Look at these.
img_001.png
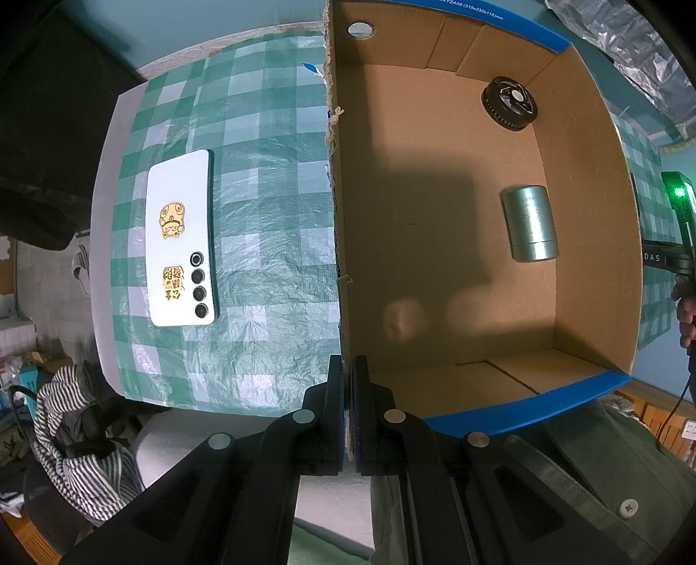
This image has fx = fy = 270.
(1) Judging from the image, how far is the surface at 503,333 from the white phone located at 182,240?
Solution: Estimated: 30.1 cm.
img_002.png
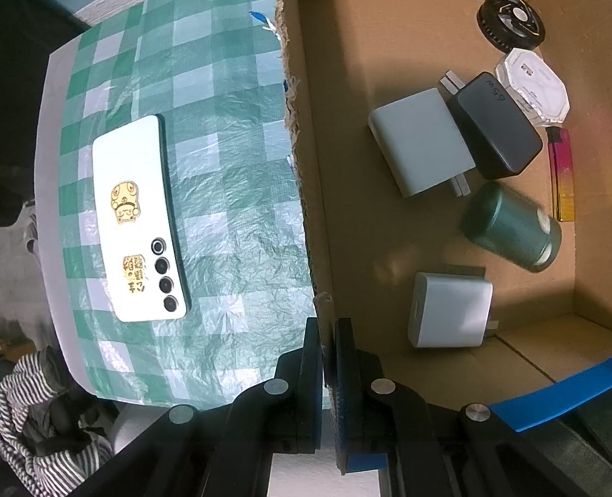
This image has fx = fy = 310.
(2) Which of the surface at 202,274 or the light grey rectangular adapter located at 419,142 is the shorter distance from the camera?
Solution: Should be the light grey rectangular adapter located at 419,142.
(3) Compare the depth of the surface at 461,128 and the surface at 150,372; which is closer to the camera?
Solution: Going with the surface at 461,128.
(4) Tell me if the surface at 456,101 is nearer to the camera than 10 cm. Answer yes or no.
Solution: no
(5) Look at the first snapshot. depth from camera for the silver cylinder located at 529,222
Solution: Somewhere near 18.3 cm.
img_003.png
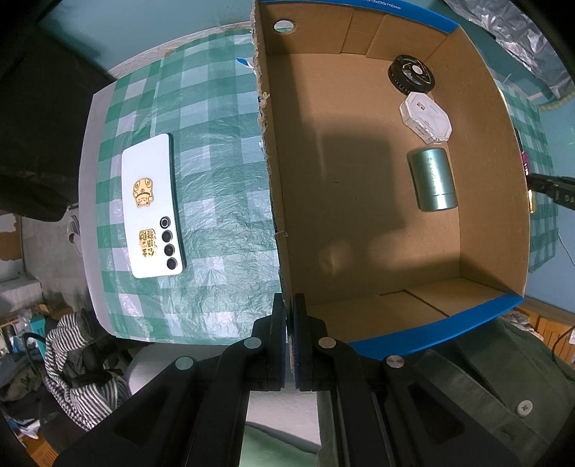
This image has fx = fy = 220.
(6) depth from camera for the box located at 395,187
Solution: Its depth is about 20.9 cm.
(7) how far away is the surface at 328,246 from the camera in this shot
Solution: 21.4 cm from the camera.
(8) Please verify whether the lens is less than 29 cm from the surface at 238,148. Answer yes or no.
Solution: yes
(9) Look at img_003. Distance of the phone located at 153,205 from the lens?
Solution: 20.7 cm.
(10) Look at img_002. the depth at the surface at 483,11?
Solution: The depth is 16.0 cm.
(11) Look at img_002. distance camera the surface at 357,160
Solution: I'd say 19.9 cm.
